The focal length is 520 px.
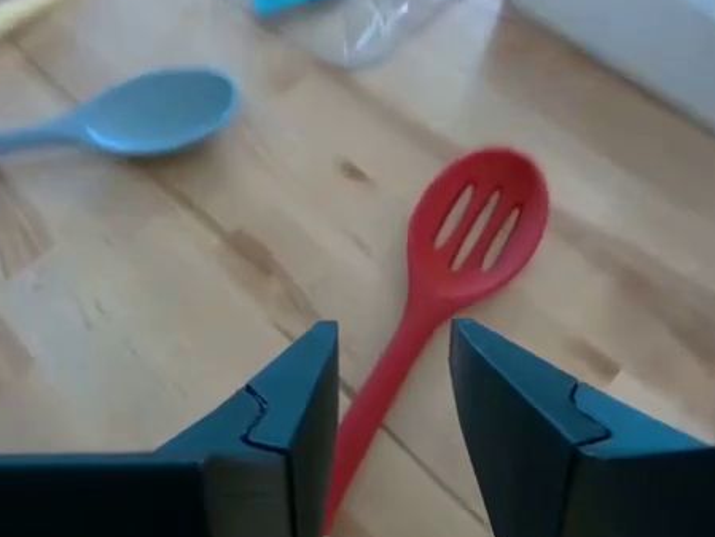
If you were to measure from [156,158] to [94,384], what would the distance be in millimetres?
124

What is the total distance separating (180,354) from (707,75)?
11.11 inches

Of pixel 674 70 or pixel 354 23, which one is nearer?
pixel 674 70

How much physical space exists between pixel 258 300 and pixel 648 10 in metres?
0.23

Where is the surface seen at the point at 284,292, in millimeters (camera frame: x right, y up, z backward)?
(-34, -11, -243)

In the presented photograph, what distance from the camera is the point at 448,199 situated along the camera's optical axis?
244 millimetres

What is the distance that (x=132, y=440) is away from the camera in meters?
0.22

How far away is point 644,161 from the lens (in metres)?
0.26

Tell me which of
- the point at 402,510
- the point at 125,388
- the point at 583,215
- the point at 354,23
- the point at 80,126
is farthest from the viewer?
the point at 354,23

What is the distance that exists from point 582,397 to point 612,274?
0.19 m

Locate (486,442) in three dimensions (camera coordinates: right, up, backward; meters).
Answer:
(0.022, -0.029, -0.088)

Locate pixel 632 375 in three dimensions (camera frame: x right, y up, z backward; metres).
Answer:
(0.115, -0.045, -0.218)

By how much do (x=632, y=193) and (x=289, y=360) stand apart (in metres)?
0.23

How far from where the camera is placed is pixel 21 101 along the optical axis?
1.007 ft

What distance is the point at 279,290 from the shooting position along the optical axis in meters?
0.24

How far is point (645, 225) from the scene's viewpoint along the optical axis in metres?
0.25

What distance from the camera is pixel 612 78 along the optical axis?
286 mm

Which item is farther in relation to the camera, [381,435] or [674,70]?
[674,70]

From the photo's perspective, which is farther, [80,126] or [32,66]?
[32,66]

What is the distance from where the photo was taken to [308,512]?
7.3 cm

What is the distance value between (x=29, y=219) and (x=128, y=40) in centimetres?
13.3

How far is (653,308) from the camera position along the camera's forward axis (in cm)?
22.9

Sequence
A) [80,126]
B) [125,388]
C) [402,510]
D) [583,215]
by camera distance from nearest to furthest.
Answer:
[402,510] < [125,388] < [583,215] < [80,126]
